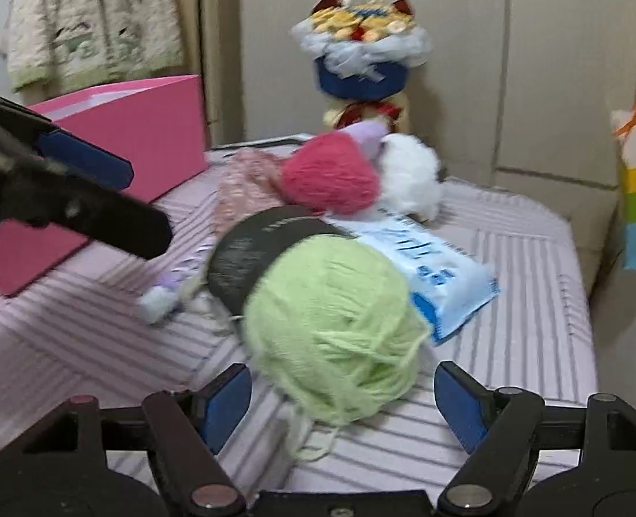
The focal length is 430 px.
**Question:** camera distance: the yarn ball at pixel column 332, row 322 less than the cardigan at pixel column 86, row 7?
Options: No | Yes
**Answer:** Yes

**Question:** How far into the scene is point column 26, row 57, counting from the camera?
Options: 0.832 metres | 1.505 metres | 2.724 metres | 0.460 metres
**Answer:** 0.832 metres

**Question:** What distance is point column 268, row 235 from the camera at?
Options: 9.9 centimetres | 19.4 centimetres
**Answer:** 19.4 centimetres

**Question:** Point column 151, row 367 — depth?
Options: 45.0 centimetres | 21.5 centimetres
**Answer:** 21.5 centimetres

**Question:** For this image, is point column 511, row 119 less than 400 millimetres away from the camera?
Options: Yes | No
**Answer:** No

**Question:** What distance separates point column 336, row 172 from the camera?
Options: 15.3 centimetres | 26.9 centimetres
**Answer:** 26.9 centimetres

